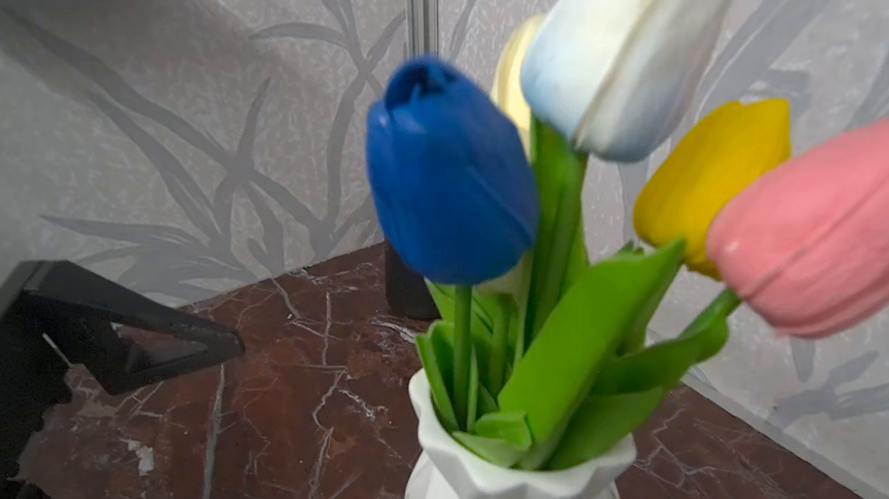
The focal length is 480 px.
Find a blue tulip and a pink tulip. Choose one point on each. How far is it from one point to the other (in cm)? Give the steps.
Blue tulip: pixel (453, 182), depth ≈ 8.5 cm
Pink tulip: pixel (844, 224), depth ≈ 8.2 cm
Difference across the image ≈ 6.7 cm
Depth difference = 8.5 - 8.2 = 0.3 cm
Straight-line distance = √(difference across the image² + depth difference²) = √(6.7² + 0.3²) = 6.7 cm
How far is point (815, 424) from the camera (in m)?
0.459
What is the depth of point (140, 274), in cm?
64.2
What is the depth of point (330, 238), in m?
0.790
